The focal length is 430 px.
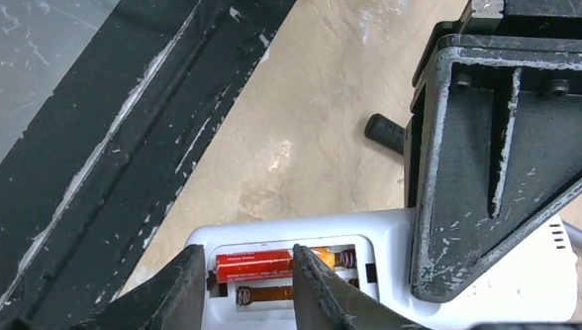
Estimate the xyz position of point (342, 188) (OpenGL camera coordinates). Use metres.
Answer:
(0.037, -0.018, -0.321)

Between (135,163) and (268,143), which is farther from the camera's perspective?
(268,143)

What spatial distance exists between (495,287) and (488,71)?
0.07m

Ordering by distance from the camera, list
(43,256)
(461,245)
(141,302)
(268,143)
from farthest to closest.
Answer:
(268,143) → (43,256) → (461,245) → (141,302)

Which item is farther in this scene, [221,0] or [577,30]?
[221,0]

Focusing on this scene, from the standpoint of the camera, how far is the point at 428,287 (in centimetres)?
14.2

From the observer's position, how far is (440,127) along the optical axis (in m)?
0.14

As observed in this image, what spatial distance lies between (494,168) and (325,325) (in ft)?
0.30

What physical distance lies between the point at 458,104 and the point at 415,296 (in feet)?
0.22

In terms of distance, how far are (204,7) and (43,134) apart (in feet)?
0.48

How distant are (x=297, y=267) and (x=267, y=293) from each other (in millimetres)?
32

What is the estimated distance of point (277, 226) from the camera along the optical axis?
0.536ft

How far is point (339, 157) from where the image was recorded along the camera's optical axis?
1.065 feet

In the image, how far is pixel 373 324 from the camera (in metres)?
0.08

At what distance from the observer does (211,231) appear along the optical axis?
0.17m

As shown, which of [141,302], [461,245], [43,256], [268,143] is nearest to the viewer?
[141,302]

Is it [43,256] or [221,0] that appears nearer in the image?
[43,256]

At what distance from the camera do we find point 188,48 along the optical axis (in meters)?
0.31

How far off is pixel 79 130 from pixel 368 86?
215 millimetres

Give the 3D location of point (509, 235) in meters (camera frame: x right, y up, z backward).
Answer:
(0.069, -0.023, -0.142)

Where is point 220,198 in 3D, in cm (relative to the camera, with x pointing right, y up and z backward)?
(-5.0, -2.4, -29.7)

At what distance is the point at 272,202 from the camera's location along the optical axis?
306 mm

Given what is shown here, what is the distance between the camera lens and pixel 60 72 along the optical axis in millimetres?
285
